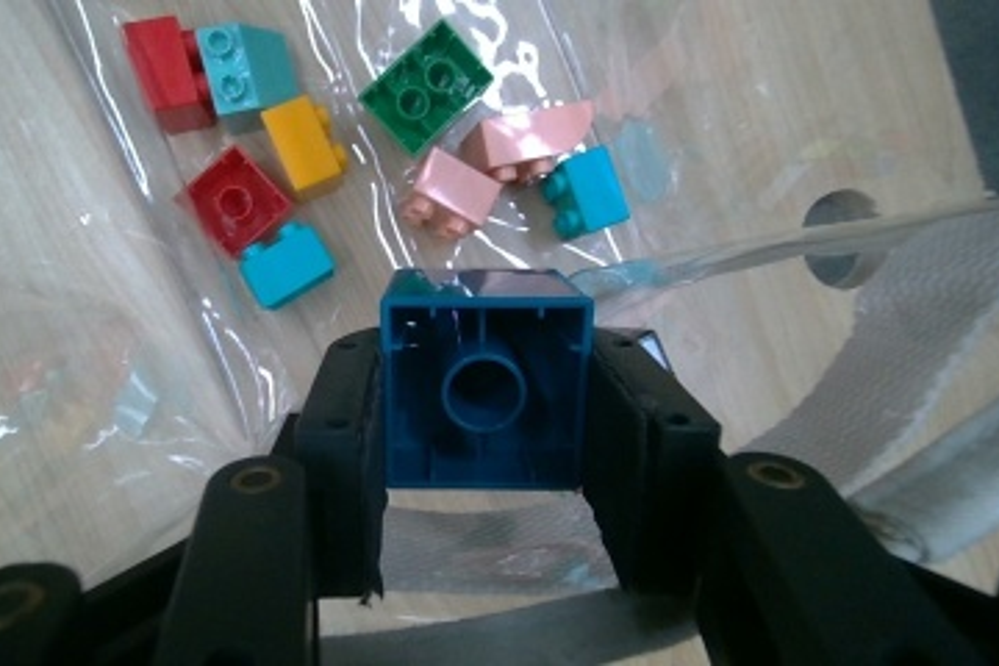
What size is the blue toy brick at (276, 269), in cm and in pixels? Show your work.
True span ≈ 3.0 cm
Edge pixels: (251, 285), (320, 243)
Span in the image = √((320 − 251)² + (285 − 243)²) = 81 px
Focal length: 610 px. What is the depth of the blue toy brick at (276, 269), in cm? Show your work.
Distance = focal length × true span / span in the image = 610 × 3.0 / 81 = 22.6 cm
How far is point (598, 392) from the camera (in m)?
0.090
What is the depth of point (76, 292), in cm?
24.5
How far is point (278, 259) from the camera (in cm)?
22.7
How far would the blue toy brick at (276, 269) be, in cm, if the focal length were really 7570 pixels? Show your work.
Distance = focal length × true span / span in the image = 7570 × 3.0 / 81 = 280.4 cm
